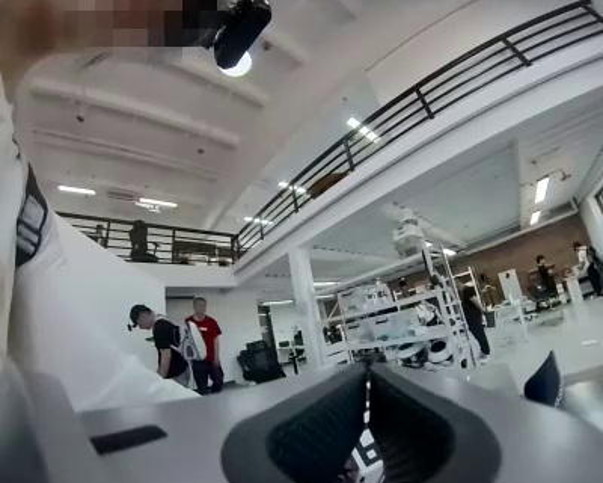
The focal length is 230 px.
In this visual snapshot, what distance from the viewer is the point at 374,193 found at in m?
2.725

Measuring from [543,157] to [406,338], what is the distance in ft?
11.536

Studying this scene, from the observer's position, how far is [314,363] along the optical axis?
3437 mm

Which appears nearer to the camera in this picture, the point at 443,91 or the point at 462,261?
the point at 443,91

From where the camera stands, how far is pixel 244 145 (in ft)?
20.719

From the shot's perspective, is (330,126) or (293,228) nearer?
(293,228)

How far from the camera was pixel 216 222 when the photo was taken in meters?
7.800

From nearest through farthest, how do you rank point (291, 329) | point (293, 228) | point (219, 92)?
point (293, 228), point (219, 92), point (291, 329)

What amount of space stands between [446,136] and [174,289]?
608.3cm

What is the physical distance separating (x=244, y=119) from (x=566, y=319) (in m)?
9.549

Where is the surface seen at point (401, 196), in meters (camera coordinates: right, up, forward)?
(1.271, 0.596, 2.714)

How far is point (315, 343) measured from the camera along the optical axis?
135.33 inches

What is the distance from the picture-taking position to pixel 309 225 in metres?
3.704

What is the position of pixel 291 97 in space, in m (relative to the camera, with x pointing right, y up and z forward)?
(-0.357, 3.255, 4.839)

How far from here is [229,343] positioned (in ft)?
19.619

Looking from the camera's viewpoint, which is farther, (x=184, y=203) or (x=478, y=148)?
(x=184, y=203)

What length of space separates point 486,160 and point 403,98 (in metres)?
1.469

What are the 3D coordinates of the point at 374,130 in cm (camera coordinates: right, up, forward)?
(102.3, 168.9, 311.2)

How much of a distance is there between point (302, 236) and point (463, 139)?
2752mm

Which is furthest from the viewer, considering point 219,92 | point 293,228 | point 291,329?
point 291,329

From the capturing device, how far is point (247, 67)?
3.394m

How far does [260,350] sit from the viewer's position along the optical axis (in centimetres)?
368.7

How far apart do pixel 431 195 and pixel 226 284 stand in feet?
16.577
